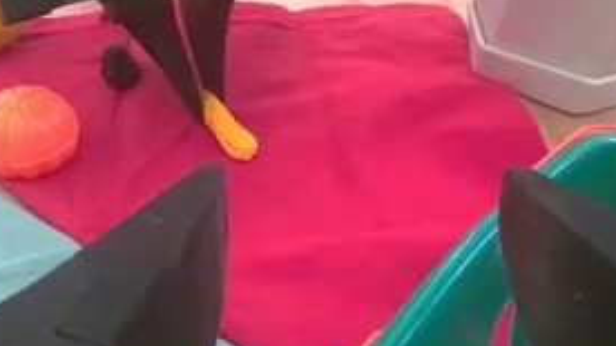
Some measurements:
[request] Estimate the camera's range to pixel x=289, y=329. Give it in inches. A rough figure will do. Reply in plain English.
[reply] 12 inches, roughly.
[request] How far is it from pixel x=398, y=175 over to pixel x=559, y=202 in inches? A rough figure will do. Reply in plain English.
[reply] ~11 inches
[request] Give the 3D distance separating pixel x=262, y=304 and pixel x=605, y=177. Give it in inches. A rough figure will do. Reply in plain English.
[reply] Roughly 6 inches in a straight line.
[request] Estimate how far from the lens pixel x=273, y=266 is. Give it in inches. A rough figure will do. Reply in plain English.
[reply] It's about 13 inches away.
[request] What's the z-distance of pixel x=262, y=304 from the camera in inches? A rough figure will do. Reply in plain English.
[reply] I'd say 12 inches.
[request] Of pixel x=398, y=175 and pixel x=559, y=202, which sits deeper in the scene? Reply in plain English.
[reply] Pixel x=398, y=175.
